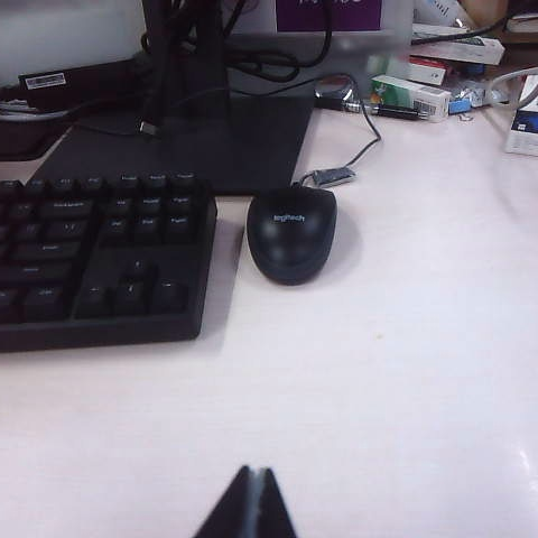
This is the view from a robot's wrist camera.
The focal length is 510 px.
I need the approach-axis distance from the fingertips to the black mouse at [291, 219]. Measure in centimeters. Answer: approximately 23.9 cm
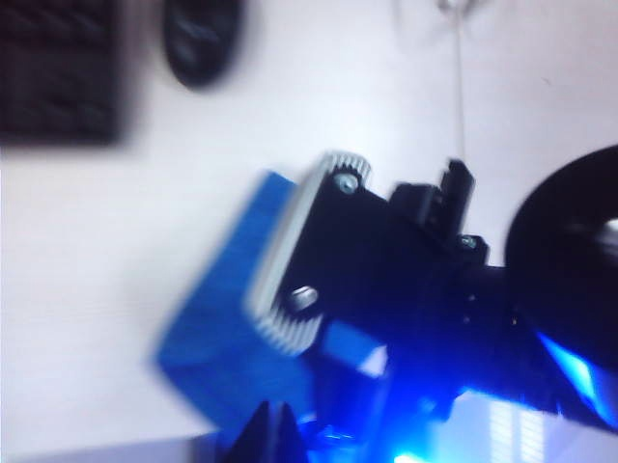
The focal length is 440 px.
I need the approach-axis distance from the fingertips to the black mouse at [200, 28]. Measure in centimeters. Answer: approximately 26.8 cm
